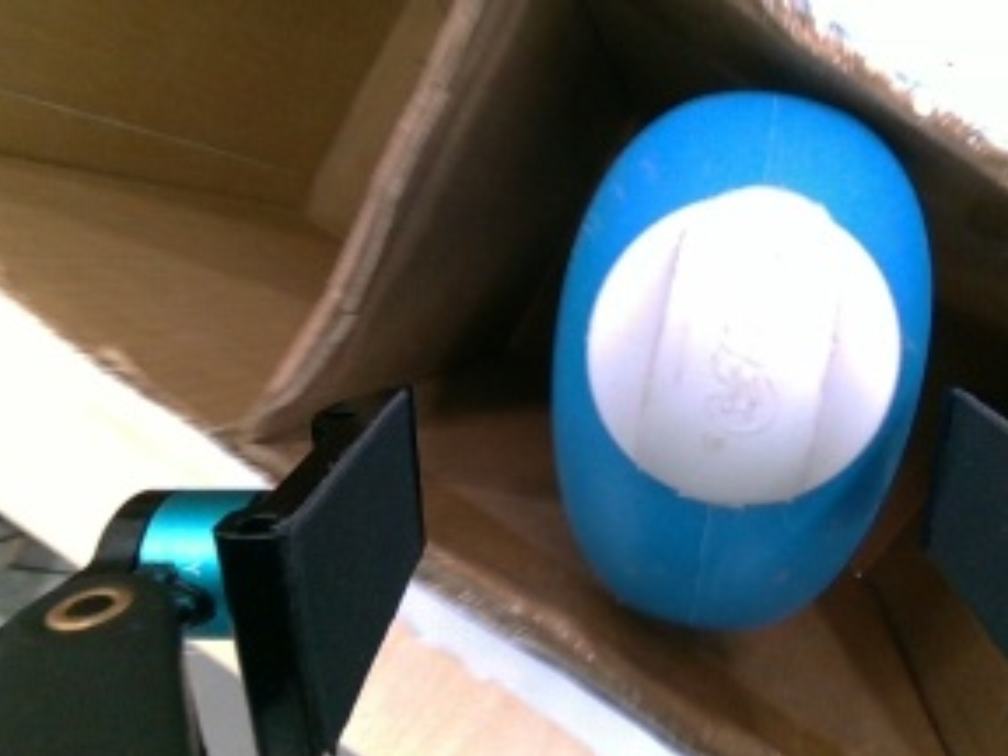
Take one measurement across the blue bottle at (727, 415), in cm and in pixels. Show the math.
True span ≈ 8.2 cm
Edges: (689, 625), (786, 94)
Apparent span = √((786 − 689)² + (625 − 94)²) = 540 px
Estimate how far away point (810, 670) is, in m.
0.166
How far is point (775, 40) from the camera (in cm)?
10.6
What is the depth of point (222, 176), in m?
0.213
